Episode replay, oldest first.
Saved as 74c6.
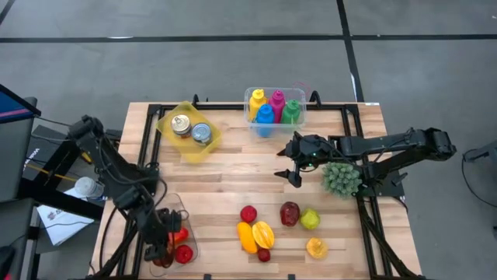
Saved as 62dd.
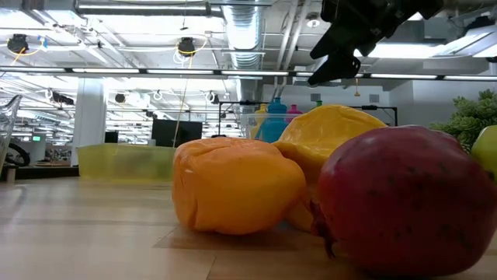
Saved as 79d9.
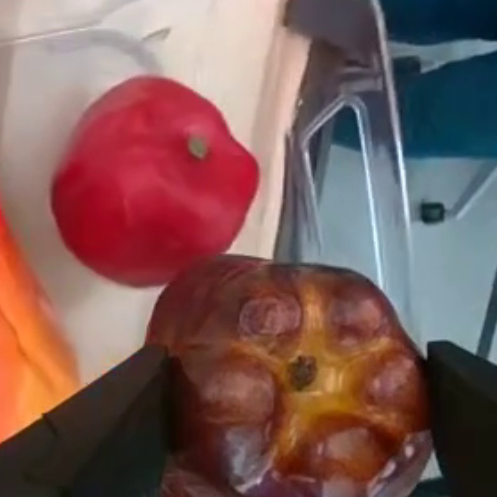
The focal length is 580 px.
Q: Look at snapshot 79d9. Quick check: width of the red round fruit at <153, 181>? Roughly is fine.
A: 58 millimetres.
